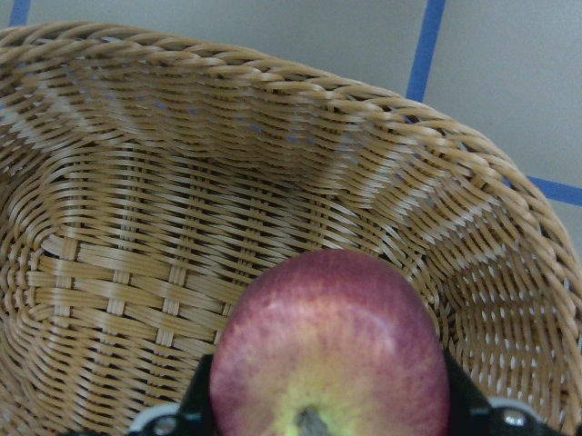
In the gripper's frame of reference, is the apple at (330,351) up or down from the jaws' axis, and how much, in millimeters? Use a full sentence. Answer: In the wrist camera image, the vertical offset of the apple at (330,351) from the gripper's pointing line is 22 millimeters up.
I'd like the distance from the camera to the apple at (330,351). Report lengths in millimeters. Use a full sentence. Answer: Relative to the camera, the apple at (330,351) sits at a depth of 124 millimeters.
